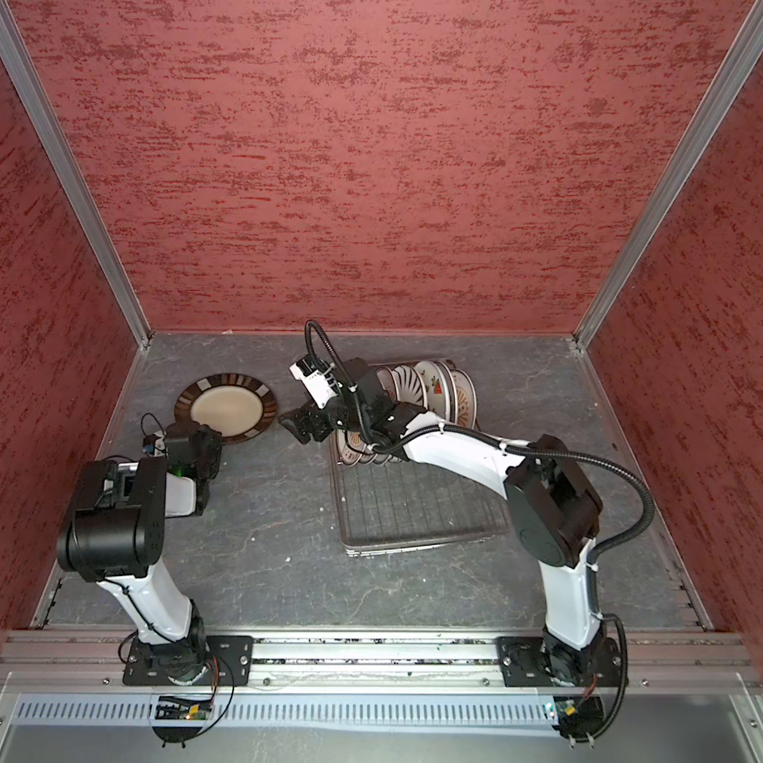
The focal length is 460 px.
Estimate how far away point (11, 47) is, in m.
0.757
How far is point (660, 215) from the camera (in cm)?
99.1
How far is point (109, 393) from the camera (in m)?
1.114
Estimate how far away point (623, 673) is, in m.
0.717
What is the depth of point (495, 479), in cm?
55.8
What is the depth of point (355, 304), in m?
1.209
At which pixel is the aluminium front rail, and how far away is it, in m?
(300, 676), 0.738 m
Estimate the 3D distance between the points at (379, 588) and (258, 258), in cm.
76.1
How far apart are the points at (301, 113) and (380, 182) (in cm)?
20.3
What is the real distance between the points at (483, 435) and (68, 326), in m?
0.846
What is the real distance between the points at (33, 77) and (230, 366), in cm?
67.1
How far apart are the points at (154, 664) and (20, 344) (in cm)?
57.3
